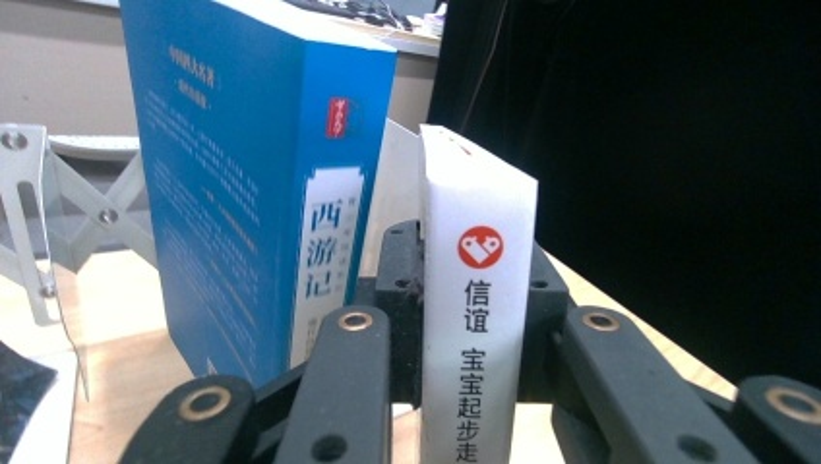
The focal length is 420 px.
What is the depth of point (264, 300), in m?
0.153
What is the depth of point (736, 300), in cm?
97.4
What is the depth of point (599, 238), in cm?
131.0
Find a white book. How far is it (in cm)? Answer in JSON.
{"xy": [481, 192], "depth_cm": 6.8}
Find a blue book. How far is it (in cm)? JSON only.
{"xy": [260, 82], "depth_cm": 11.9}
